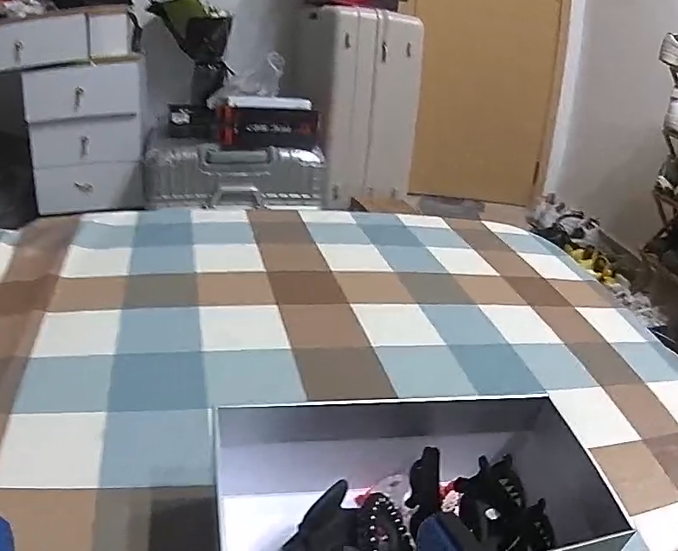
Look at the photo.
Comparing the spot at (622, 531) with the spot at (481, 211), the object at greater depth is the spot at (481, 211).
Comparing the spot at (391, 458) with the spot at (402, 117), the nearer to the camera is the spot at (391, 458).
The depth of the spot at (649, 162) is 1.80 m.
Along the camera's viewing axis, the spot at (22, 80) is 1.25 m out.
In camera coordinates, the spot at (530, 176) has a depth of 2.35 m.
